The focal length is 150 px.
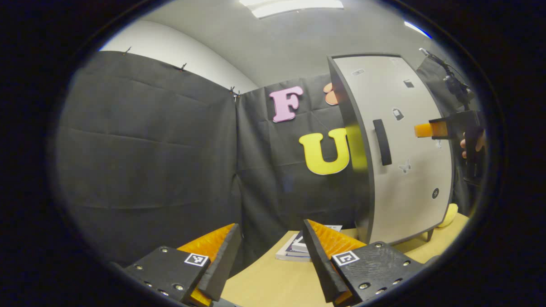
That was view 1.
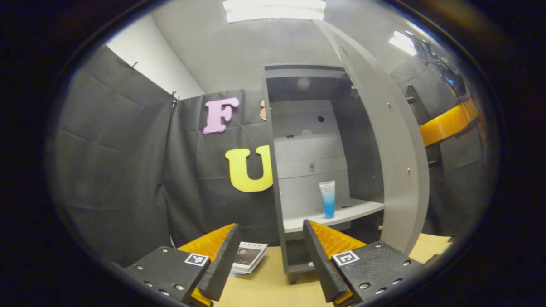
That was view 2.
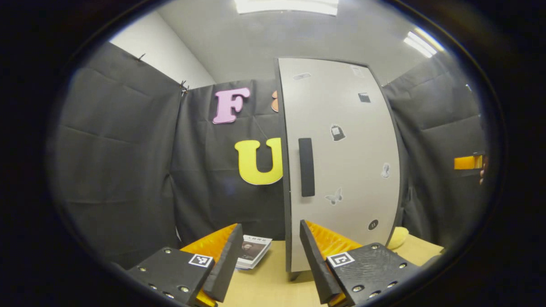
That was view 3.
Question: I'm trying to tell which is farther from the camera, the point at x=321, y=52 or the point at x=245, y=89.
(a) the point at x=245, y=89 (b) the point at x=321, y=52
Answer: b

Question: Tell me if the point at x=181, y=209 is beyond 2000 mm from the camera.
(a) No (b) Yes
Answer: a

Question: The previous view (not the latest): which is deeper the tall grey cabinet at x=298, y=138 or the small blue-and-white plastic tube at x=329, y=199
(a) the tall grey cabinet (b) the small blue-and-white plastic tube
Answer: a

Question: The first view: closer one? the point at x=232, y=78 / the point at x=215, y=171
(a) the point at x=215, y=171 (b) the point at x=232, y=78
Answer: a

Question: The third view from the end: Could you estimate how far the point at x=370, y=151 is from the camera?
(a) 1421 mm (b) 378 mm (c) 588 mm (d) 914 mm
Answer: b

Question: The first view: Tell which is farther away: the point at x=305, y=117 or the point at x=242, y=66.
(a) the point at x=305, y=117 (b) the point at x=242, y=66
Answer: b

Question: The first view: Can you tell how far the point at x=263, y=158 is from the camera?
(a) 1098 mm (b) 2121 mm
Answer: a

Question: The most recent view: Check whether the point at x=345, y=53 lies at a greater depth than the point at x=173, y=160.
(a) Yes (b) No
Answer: a

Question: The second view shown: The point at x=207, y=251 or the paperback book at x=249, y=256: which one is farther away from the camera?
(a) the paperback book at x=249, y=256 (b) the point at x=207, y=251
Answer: a

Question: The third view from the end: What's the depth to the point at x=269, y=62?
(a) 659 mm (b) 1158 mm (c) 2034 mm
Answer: c

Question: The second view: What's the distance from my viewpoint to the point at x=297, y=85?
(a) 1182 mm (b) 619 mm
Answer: b

